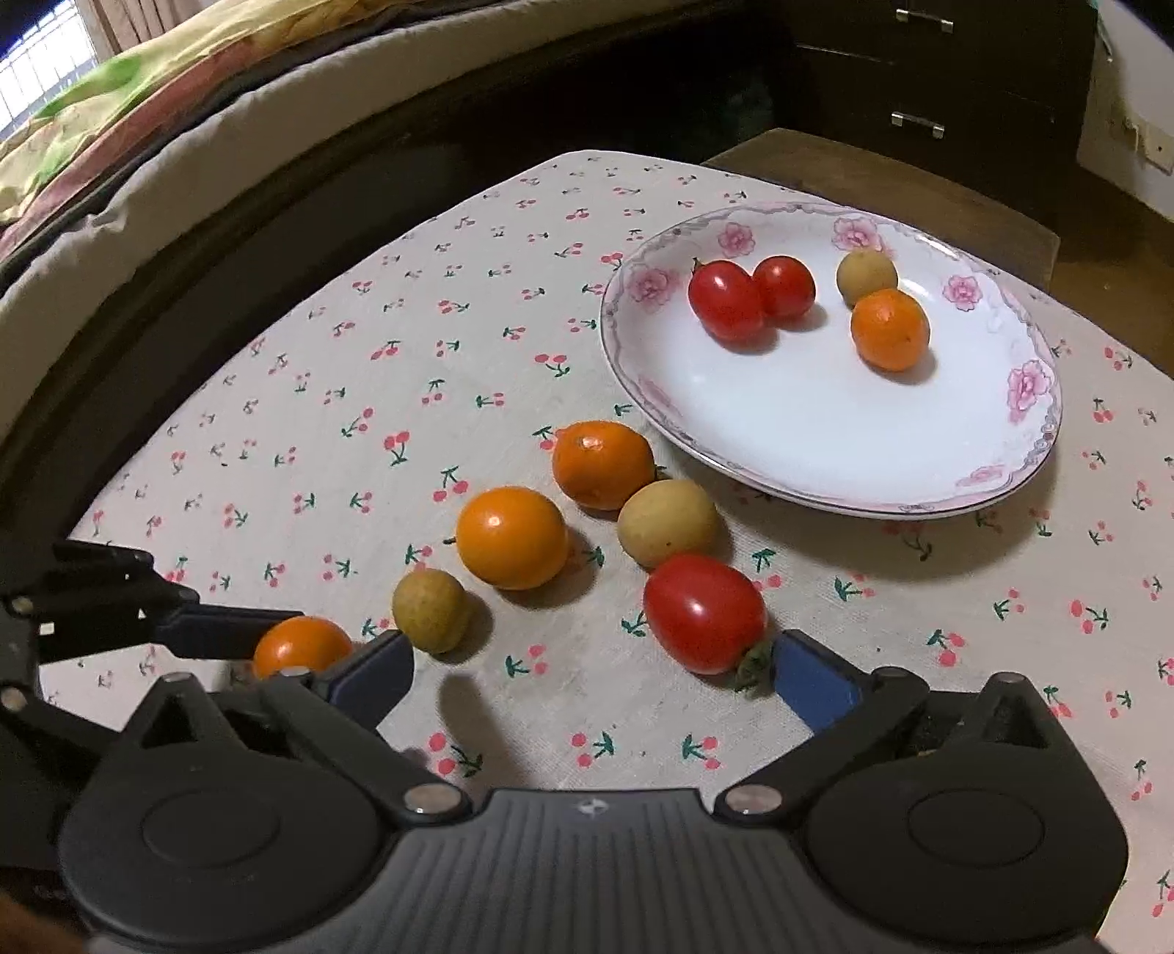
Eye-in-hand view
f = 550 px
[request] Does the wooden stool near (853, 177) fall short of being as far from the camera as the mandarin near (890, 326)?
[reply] no
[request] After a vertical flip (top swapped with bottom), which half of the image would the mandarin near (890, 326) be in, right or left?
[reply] right
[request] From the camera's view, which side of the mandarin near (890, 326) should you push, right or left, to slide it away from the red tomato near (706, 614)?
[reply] left
